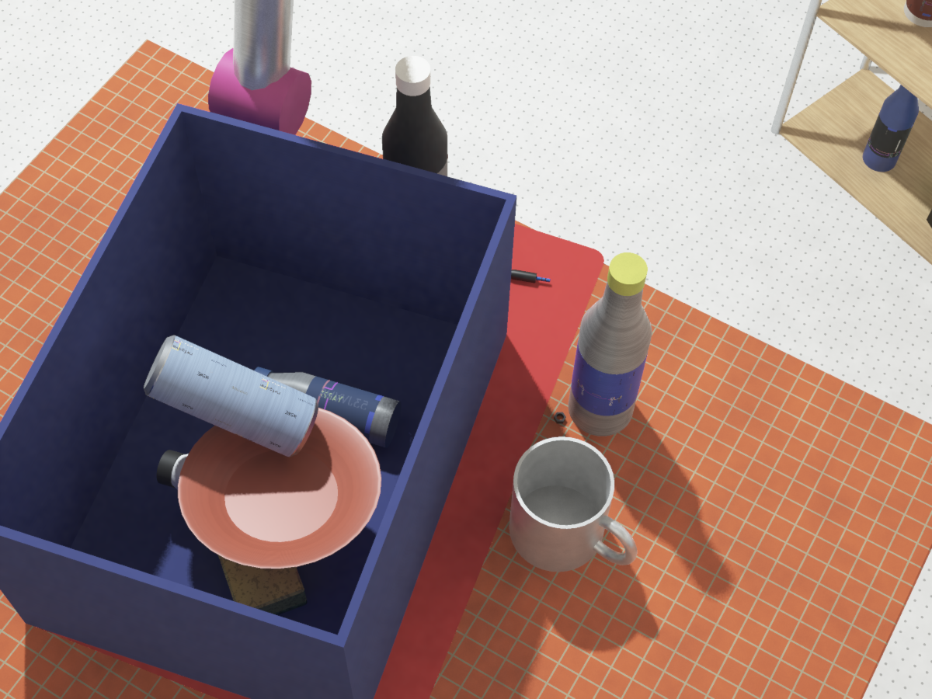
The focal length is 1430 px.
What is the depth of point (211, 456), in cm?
118.3
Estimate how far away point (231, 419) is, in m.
1.145
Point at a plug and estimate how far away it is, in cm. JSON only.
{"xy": [526, 276], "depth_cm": 137.7}
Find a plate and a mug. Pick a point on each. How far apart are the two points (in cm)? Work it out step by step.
Plate: at (279, 494), depth: about 117.3 cm
Mug: at (565, 498), depth: about 126.7 cm
Offset across the image: about 24.0 cm
Depth offset = 126.7 - 117.3 = 9.4 cm
Straight-line distance = sqrt(offset across the image^2 + depth offset^2) = sqrt(24.0^2 + 9.4^2) = 25.8 cm
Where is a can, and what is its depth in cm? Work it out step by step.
Pixel: (231, 396)
Edges: (154, 362), (310, 432)
Size in pixels = sqrt((310 - 154)^2 + (432 - 362)^2) = 171 px
Actual size: about 13.5 cm
Distance = focal length * actual size / size in pixels = 1430 * 13.5 / 171 = 112.9 cm
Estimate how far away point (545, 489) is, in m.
1.271
